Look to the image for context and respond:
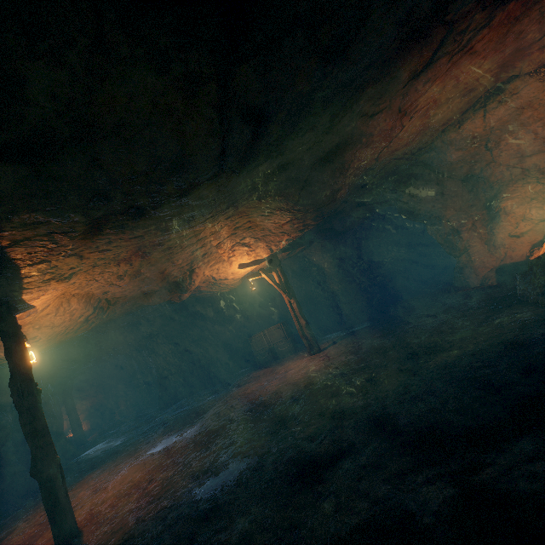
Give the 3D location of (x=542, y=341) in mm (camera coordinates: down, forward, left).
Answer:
(1102, 4328, -4281)

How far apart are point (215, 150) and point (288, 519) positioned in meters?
4.63

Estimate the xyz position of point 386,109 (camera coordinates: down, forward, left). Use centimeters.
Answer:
(-326, 545, -227)

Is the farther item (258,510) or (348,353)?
(348,353)

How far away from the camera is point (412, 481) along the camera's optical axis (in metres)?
2.79

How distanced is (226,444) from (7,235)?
5.48m

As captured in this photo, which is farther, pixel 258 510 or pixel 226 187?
pixel 226 187

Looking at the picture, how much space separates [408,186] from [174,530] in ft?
37.9

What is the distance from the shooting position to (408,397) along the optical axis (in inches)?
176

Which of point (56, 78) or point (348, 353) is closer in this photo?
point (56, 78)

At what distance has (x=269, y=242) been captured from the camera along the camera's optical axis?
1070cm

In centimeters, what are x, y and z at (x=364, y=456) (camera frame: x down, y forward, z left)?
(237, 352, -118)

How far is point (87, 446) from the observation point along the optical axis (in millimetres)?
14969

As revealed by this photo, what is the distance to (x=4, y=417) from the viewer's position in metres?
10.8

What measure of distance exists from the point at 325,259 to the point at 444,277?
780 centimetres

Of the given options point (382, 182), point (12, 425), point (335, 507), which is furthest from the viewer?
point (12, 425)

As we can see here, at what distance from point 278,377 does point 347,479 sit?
7316mm

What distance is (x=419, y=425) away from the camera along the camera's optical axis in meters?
3.64

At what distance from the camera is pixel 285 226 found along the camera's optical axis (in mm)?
9617

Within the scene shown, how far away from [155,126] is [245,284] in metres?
15.3

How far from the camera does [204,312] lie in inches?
706

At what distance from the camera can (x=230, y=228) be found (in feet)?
30.1

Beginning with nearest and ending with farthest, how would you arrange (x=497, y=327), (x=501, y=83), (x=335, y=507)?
(x=335, y=507)
(x=497, y=327)
(x=501, y=83)
